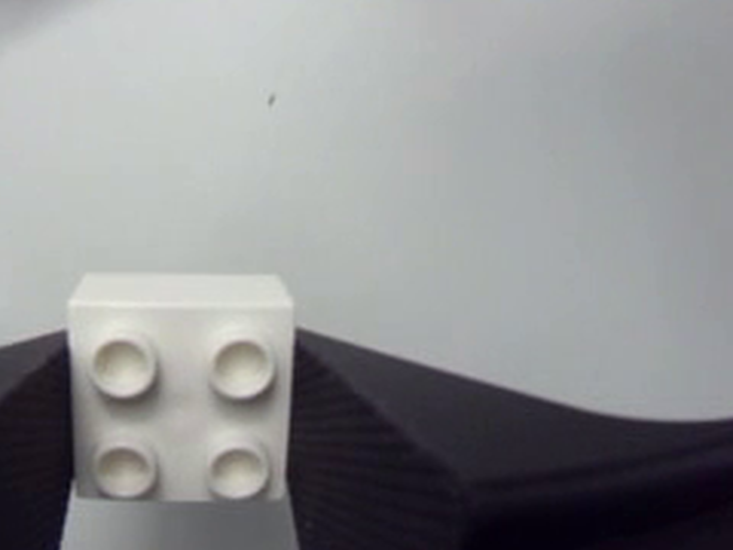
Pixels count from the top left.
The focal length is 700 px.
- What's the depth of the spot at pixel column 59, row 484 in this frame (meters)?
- I'd estimate 0.084 m.
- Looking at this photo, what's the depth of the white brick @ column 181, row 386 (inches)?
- Roughly 3.6 in from the viewpoint.
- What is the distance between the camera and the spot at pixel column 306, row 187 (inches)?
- I'd say 6.0 in.
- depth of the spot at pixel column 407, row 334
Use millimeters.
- It's roughly 158 mm from the lens.
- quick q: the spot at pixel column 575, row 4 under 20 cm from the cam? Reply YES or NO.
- YES.
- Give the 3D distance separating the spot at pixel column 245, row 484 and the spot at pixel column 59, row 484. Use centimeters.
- My estimate is 2.7 cm.
